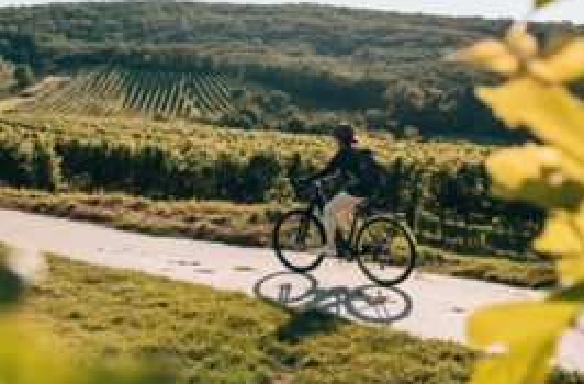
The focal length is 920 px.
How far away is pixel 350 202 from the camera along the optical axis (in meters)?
12.1

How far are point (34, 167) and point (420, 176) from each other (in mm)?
12652

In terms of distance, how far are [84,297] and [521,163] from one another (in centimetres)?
990

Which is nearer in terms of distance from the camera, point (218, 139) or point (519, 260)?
point (519, 260)

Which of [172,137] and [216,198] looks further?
[172,137]

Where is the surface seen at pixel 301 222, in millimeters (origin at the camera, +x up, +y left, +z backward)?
(-395, -106, -12578)

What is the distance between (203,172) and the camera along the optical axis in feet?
87.8

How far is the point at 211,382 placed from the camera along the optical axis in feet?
25.4

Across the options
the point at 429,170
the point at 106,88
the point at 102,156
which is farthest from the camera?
the point at 106,88

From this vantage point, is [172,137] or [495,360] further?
[172,137]

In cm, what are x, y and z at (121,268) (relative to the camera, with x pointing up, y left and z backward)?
(-103, 227, -1227)

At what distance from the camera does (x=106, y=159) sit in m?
28.2

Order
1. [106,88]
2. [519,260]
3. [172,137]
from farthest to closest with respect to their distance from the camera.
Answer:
[106,88], [172,137], [519,260]

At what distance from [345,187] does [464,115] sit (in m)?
51.6

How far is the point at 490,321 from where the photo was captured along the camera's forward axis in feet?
3.36

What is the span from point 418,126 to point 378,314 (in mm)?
52954

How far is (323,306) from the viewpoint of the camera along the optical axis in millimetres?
10756

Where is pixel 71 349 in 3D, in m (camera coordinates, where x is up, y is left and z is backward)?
(-1.44, 2.01, -8.40)

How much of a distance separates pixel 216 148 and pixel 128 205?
14501 millimetres

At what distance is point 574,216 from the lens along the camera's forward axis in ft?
3.16

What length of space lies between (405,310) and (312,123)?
169 ft

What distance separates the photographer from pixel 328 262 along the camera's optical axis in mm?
13545

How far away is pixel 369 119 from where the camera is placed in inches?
2614
